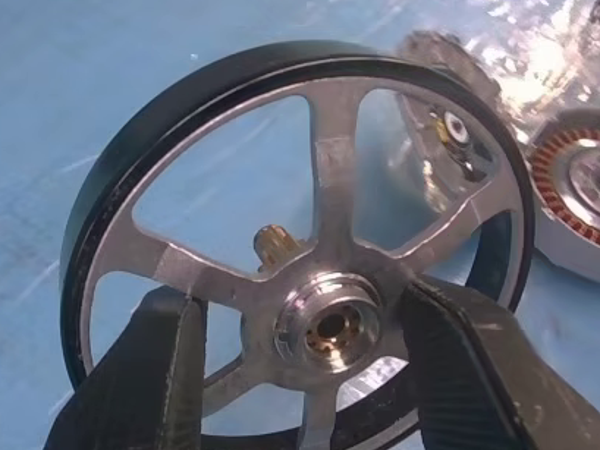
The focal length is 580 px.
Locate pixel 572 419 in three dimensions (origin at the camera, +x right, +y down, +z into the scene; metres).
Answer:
(0.031, 0.022, 0.068)

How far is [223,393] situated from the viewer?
0.343 ft

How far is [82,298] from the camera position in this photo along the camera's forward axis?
0.085m

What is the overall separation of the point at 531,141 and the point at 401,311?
8.88 inches

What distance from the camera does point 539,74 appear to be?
0.379m

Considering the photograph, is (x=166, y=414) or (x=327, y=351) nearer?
(x=166, y=414)

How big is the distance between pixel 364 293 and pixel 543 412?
3.8cm

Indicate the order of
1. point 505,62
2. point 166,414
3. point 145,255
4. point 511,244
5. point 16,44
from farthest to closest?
point 505,62 > point 16,44 > point 511,244 > point 145,255 > point 166,414

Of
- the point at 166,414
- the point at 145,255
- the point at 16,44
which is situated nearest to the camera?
the point at 166,414

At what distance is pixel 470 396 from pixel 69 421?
0.050 meters

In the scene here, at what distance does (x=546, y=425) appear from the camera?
0.219ft

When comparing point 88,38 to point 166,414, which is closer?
point 166,414

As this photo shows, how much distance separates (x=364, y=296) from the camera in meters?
0.100

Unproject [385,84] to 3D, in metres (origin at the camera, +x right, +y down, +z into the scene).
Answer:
(0.013, -0.022, 0.093)

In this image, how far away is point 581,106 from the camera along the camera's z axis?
0.369 m

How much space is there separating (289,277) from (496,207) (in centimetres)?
4.1

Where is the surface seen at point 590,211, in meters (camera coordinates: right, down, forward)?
(0.138, -0.006, 0.289)

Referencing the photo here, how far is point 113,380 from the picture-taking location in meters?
0.070

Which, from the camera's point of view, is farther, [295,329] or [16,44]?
[16,44]

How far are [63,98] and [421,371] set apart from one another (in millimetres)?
288

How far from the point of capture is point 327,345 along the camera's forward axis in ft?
0.347

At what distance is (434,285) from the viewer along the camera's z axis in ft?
0.323

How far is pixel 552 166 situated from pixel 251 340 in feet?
0.787
